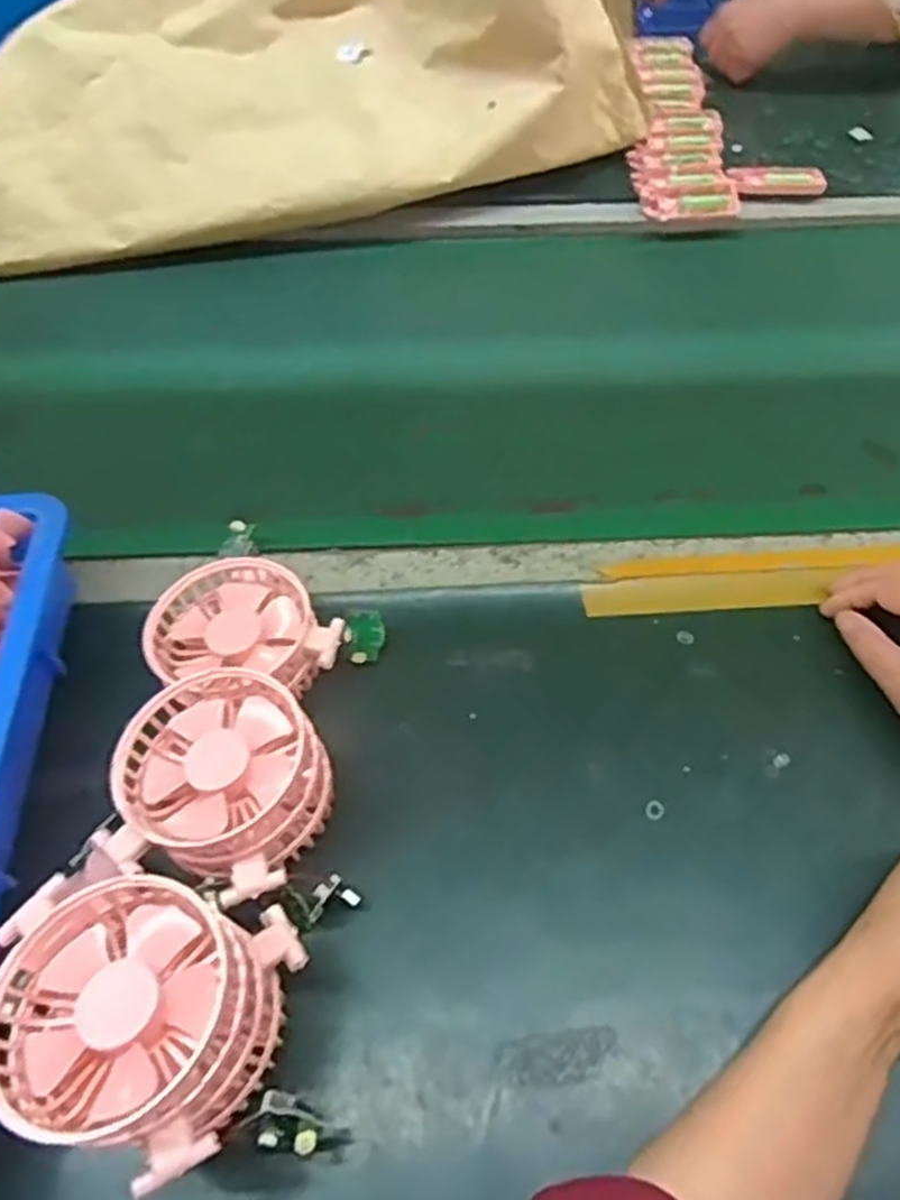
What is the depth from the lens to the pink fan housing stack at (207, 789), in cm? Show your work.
Edge pixels: (109, 775), (334, 775)
Real size parallel to the image plane ≈ 11.6 cm
Apparent size = 334 - 109 = 225 px
Focal length ≈ 850 px
Distance = focal length * real size / apparent size = 850 * 11.6 / 225 = 43.8 cm
